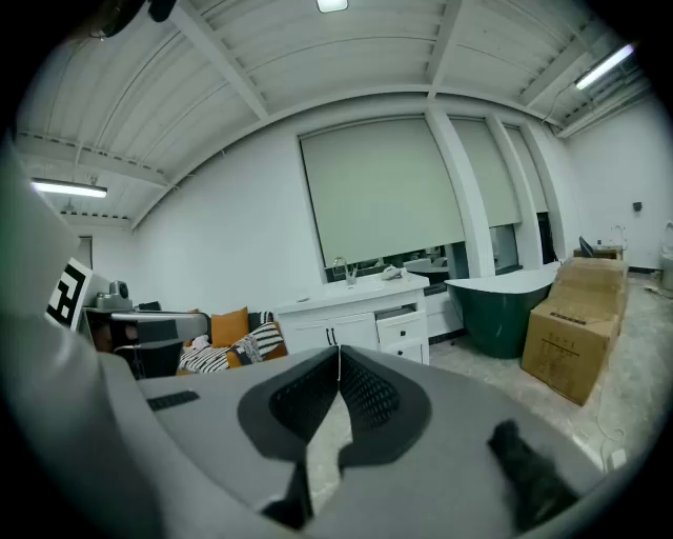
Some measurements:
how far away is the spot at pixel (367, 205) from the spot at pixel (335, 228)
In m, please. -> approx 0.41 meters
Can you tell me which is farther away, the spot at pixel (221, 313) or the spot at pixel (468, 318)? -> The spot at pixel (221, 313).
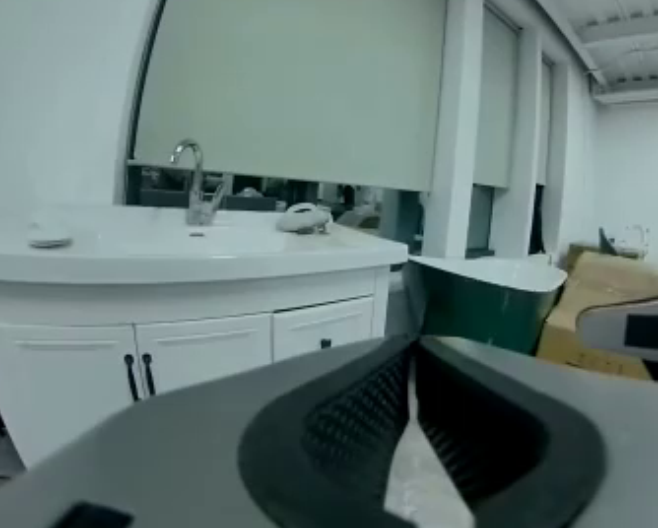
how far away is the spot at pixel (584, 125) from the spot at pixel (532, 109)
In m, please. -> approx 1.56 meters
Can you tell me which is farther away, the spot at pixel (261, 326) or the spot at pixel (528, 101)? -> The spot at pixel (528, 101).
